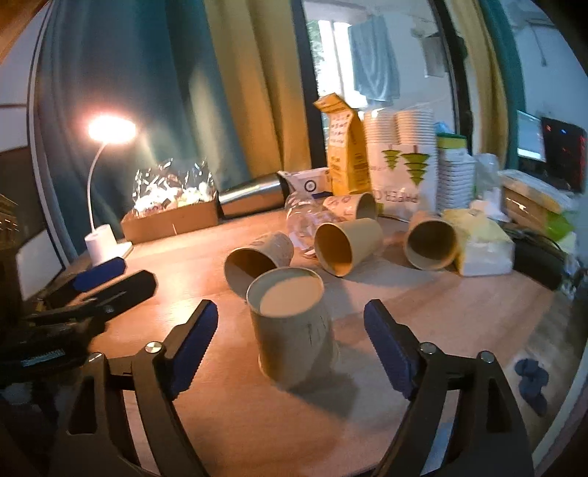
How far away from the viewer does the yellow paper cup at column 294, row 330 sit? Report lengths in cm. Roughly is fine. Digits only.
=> 13
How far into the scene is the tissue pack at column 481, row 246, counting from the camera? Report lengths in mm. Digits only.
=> 210
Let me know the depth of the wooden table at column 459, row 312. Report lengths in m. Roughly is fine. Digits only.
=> 0.19
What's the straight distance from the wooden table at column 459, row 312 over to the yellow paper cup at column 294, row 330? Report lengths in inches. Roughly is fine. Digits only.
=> 7
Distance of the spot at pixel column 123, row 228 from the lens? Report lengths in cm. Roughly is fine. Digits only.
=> 45
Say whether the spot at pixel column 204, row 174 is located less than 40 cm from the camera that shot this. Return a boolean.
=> false
